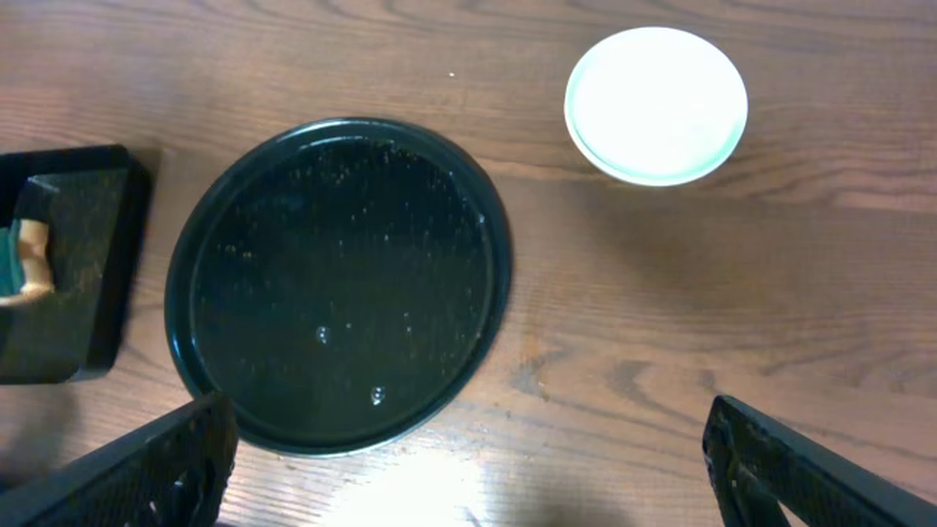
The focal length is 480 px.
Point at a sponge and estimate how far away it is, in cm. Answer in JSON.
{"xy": [27, 255], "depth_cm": 52.5}
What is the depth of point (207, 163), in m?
0.574
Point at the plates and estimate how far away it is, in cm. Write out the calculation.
Location: (658, 106)
Edge pixels: (564, 106), (747, 106)
Size in the image = 747 - 564 = 183 px
Physical size ≈ 18.5 cm
Depth = focal length · physical size / size in the image = 480 · 18.5 / 183 = 48.5 cm
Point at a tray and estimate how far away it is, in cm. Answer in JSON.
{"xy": [340, 278], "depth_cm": 50.2}
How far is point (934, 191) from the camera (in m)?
0.467
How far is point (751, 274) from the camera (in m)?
0.461
